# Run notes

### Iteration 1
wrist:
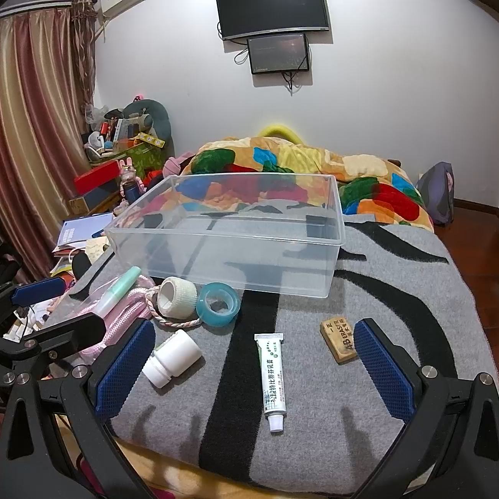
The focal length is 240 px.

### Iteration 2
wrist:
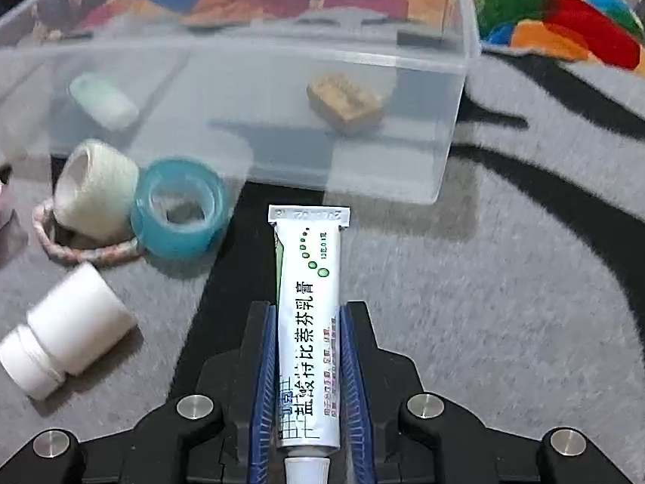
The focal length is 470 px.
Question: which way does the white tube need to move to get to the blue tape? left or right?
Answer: left

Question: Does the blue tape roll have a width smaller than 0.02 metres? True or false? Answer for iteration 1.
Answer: false

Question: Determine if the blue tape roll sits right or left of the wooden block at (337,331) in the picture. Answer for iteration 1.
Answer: left

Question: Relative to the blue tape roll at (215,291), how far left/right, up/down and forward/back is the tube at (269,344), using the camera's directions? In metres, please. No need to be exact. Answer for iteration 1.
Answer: right 0.05 metres, down 0.04 metres and back 0.04 metres

